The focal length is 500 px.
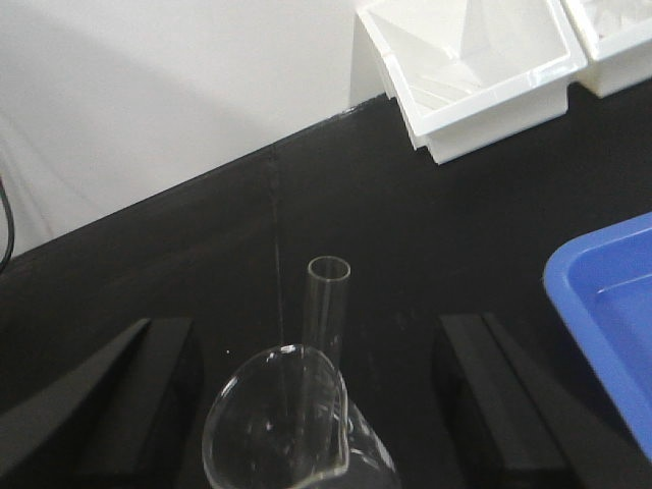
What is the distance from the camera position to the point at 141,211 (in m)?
0.719

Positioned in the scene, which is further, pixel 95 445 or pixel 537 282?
pixel 537 282

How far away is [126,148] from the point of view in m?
0.695

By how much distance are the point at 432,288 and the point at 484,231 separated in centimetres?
6.8

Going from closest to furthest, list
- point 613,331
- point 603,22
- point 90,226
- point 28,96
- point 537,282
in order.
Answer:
point 613,331 → point 537,282 → point 603,22 → point 28,96 → point 90,226

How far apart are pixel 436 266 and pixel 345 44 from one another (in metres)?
0.353

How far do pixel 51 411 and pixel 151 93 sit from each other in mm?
634

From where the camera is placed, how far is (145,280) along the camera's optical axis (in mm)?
576

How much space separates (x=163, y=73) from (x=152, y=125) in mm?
75

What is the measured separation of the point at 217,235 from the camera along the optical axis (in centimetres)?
58.5

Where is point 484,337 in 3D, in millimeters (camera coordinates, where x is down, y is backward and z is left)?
(23, -102, -34)

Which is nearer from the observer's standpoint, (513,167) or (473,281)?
(473,281)

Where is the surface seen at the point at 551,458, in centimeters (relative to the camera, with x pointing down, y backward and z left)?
(3.3, -7.2, -3.4)

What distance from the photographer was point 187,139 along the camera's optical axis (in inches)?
27.37

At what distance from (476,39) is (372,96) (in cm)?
14.5

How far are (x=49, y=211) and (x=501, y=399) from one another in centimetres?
78.1

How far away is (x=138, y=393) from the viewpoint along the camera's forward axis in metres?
0.087

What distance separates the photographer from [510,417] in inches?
3.19

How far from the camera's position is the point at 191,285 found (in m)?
0.532

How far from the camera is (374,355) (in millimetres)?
368

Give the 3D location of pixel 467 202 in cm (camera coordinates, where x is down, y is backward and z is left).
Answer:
(-2.0, -44.8, -13.6)

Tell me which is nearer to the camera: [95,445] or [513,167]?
[95,445]

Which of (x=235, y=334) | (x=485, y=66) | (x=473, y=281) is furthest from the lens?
(x=485, y=66)
